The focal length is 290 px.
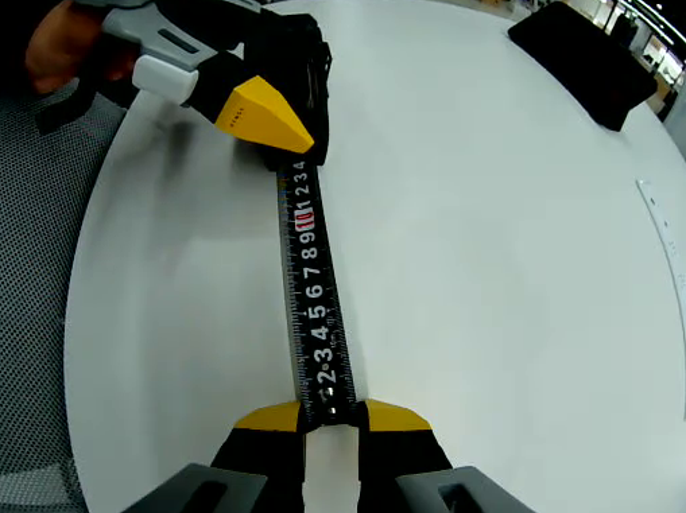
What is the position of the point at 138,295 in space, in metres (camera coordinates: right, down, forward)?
(-0.127, 0.024, 0.144)

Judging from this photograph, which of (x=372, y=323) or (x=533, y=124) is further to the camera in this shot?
(x=533, y=124)

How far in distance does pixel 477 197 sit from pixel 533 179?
0.057 m

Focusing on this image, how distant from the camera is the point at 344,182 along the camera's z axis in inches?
6.63

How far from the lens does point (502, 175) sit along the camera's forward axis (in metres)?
0.169

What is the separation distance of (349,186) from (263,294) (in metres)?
0.080

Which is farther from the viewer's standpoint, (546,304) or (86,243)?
(86,243)

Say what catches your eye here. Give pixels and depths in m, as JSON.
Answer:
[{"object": "case", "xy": [301, 67], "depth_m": 0.132}, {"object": "blade", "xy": [313, 296], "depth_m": 0.123}]

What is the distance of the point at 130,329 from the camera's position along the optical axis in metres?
0.136

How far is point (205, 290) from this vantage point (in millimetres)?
144

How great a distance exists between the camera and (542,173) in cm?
17.1

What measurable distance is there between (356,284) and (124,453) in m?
0.181

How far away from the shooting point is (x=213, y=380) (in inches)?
5.03

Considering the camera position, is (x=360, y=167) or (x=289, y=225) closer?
(x=289, y=225)

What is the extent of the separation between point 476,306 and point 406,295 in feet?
0.130

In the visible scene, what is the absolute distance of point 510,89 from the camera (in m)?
0.207

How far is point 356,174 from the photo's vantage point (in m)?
0.170

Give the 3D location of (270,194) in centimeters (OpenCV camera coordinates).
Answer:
(-4.5, -3.9, 17.1)
